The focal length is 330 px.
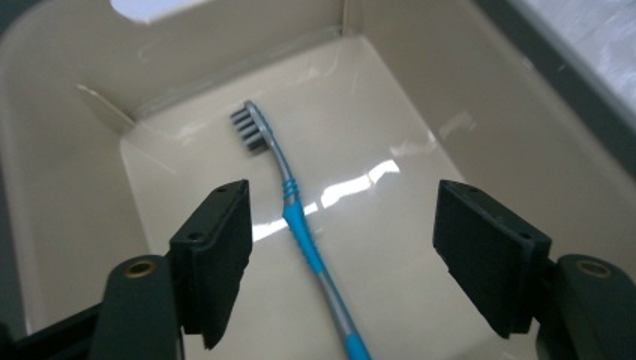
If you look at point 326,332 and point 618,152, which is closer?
point 618,152

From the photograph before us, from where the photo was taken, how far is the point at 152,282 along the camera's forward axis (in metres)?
0.059

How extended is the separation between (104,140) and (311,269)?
5.51 inches

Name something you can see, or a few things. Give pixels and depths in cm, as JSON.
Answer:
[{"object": "toothbrush", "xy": [300, 225], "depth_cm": 16.3}]

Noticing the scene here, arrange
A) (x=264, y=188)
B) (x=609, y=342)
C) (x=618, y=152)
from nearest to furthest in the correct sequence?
(x=609, y=342), (x=618, y=152), (x=264, y=188)

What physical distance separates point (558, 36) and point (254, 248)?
15.8 centimetres

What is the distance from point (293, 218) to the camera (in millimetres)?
164

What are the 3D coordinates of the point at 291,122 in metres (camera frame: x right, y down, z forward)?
(-0.016, -0.035, 0.198)

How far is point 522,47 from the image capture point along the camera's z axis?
0.377 feet

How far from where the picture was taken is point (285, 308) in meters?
0.166

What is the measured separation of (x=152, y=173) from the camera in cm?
19.5

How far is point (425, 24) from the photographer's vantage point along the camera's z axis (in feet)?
0.513

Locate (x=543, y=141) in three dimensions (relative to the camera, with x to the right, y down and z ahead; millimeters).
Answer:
(86, -15, 123)

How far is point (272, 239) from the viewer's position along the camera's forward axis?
0.177 metres

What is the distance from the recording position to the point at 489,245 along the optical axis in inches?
3.01

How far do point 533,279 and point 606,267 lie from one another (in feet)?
0.042

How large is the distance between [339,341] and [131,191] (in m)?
0.144
